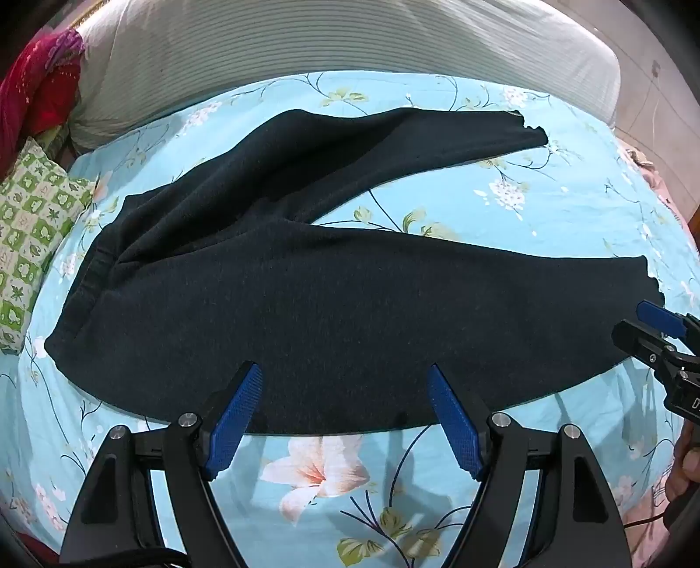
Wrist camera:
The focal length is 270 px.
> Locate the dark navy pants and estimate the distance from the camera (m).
(x=306, y=306), 0.191 m
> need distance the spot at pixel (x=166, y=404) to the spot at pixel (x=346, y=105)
approximately 0.410 m
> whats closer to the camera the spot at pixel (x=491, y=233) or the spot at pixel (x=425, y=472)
the spot at pixel (x=425, y=472)
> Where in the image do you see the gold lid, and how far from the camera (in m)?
not found
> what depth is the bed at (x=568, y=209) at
approximately 0.239 m
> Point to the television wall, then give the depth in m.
not found
